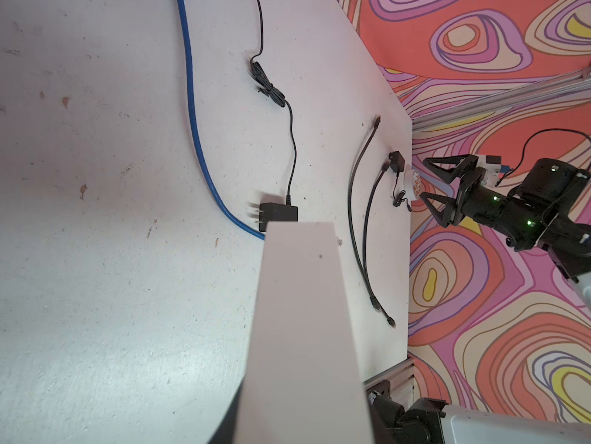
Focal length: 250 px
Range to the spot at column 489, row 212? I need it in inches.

The spot at column 489, row 212 sits about 16.9 inches away.

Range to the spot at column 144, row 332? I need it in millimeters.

That's 226 millimeters.

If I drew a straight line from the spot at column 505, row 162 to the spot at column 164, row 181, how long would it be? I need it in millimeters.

About 866 millimeters.

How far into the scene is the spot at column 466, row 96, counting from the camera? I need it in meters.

Roughly 0.750 meters.

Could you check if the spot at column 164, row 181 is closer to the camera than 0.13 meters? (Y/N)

N

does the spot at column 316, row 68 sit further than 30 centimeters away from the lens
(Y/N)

Y

